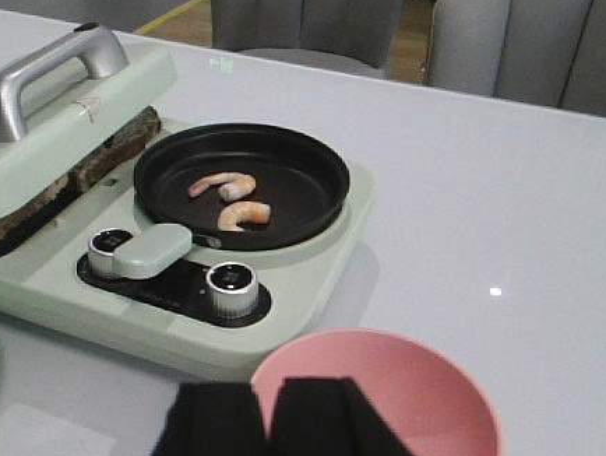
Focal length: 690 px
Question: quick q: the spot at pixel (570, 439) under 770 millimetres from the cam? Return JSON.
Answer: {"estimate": true}

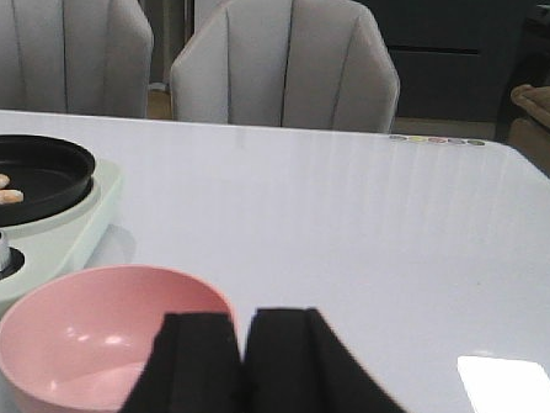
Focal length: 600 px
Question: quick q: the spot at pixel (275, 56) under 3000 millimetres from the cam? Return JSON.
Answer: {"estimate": true}

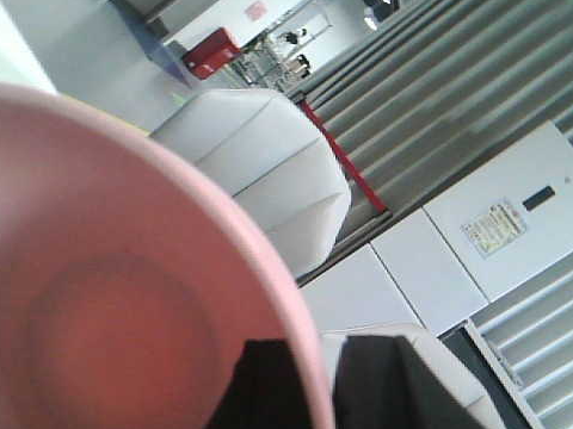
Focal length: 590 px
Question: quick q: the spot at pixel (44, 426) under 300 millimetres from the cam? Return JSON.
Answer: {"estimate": true}

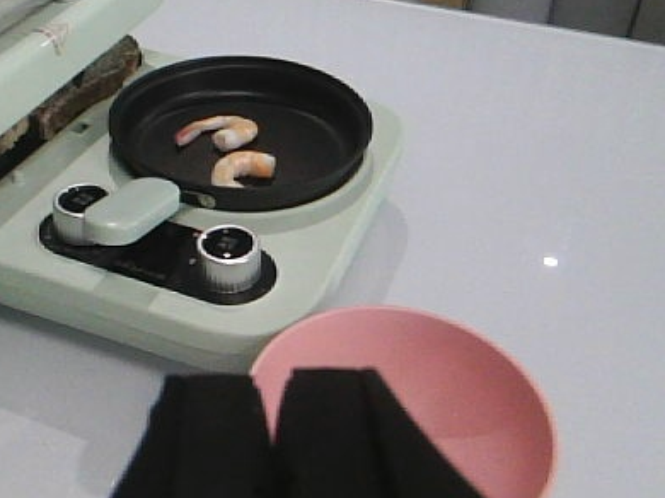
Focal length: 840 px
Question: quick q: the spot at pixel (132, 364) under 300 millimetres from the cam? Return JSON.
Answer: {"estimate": false}

